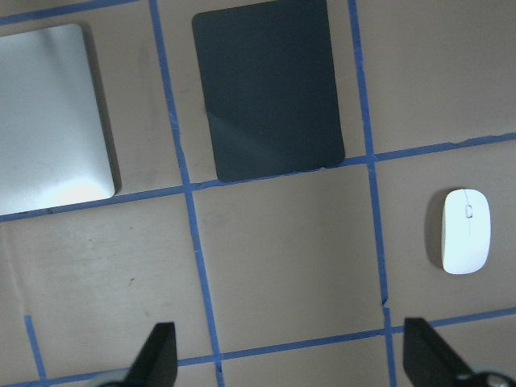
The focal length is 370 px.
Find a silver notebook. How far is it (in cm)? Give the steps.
Position in the image: (54, 161)
Edges: (29, 31), (58, 205)
Size in pixels = √((58 − 29)² + (205 − 31)²) = 176 px
Physical size ≈ 21.4 cm
Distance from the camera = focal length × physical size ÷ size in pixels = 370 × 21.4 ÷ 176 = 45.0 cm
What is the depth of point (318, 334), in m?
0.51
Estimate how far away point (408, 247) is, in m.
0.50
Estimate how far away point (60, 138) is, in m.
0.46
